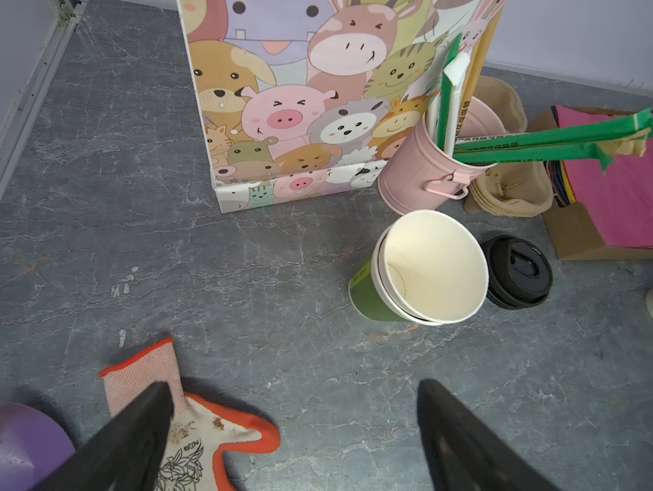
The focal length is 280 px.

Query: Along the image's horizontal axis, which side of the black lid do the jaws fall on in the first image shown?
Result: Left.
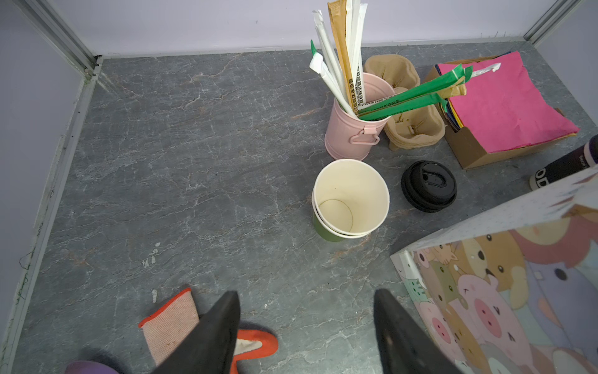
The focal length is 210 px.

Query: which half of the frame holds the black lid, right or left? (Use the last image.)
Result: Right.
